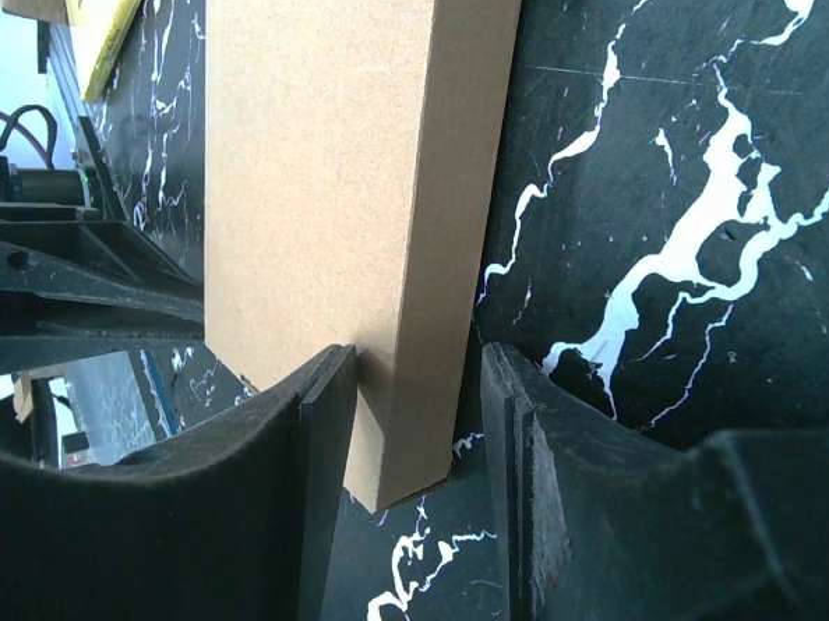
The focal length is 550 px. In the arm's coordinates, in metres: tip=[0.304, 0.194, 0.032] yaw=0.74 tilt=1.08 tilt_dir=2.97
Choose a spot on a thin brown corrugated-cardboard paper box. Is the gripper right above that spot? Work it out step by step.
Thin brown corrugated-cardboard paper box: at (357, 66)
Going straight down, the gripper lands at: (417, 353)
Error right in the image: about -0.006 m
Error up in the image: about 0.073 m
Image right, in the arm's axes = (cos(yaw), sin(yaw)) = (cos(0.74), sin(0.74)) = (0.738, 0.674)
Image up, in the arm's axes = (-sin(yaw), cos(yaw)) = (-0.674, 0.738)
Move = error right * image right + error up * image up = -0.006 * (0.738, 0.674) + 0.073 * (-0.674, 0.738) = (-0.054, 0.050) m
New position = tip + move = (0.304, 0.194) + (-0.054, 0.050) = (0.250, 0.244) m
Length of the move = sqrt((-0.054)^2 + 0.050^2) = 0.074 m
Lined up (within 0.02 m)? 0.074 >= 0.02, so no
